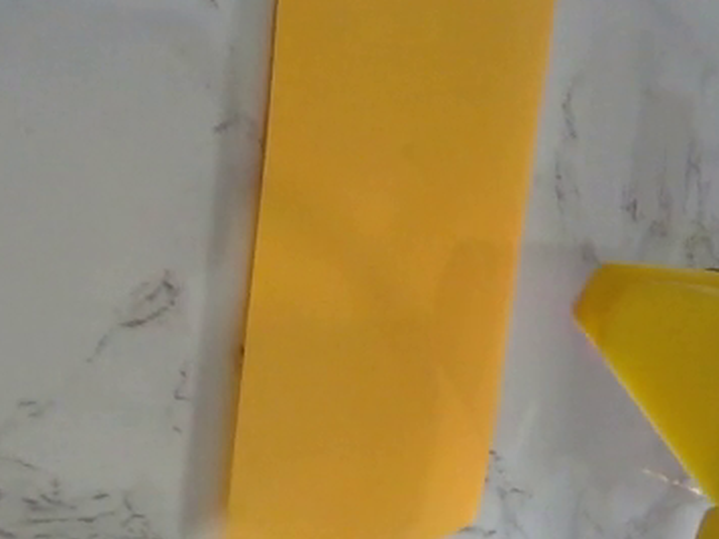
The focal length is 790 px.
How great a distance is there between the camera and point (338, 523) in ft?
0.654

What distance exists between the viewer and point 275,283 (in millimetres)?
167

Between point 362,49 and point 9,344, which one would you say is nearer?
point 9,344

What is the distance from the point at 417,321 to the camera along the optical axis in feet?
0.682

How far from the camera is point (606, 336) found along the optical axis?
0.471 ft

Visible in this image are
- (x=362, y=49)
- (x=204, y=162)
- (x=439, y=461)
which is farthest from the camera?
(x=439, y=461)

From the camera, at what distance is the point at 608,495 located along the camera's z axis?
1.079 feet

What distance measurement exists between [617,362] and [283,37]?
0.286 feet

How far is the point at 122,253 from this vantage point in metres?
0.138

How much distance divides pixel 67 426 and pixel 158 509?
0.030m

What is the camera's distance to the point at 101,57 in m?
0.129

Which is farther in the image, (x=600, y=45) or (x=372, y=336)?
(x=600, y=45)

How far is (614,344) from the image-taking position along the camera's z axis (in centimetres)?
14.1

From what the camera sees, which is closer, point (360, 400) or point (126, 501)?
point (126, 501)

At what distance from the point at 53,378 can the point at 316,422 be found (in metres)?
0.071

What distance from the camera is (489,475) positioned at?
0.829 feet

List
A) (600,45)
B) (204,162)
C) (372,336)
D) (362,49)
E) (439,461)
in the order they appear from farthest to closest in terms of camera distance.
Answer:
(600,45)
(439,461)
(372,336)
(362,49)
(204,162)

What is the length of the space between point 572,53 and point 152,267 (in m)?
0.152

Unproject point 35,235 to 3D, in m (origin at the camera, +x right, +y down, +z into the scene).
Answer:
(-0.053, -0.006, 0.126)

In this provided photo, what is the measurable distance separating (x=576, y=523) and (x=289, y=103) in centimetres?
22.2

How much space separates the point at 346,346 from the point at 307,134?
5.2 cm

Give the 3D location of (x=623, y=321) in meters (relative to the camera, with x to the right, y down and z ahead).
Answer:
(0.046, 0.009, 0.141)

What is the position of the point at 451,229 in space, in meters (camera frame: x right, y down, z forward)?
(0.024, -0.010, 0.211)
